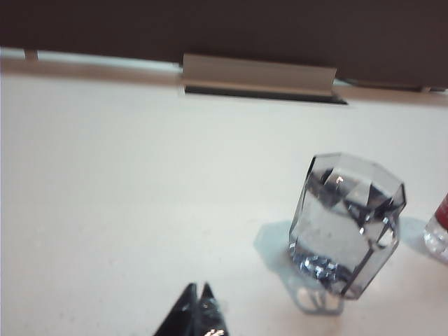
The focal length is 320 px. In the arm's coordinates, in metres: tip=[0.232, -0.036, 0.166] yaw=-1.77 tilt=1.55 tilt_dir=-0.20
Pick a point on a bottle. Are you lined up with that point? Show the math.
Bottle: pixel (436, 230)
Where the gripper would land if it went straight down: below the picture
Error right in the picture ≈ 0.250 m
Error up in the picture ≈ 0.206 m
Picture right, in the arm's axes = (cos(yaw), sin(yaw)) = (cos(-1.77), sin(-1.77)) = (-0.198, -0.980)
Picture up, in the arm's axes = (-sin(yaw), cos(yaw)) = (0.980, -0.198)
Move = error right * picture right + error up * picture up = 0.250 * (-0.198, -0.980) + 0.206 * (0.980, -0.198) = (0.152, -0.286) m
Goal = tip + move = (0.232, -0.036) + (0.152, -0.286) = (0.384, -0.322) m
Distance to move = sqrt(0.152^2 + (-0.286)^2) = 0.324 m
Lined up (within 0.02 m)? 0.324 >= 0.02, so no
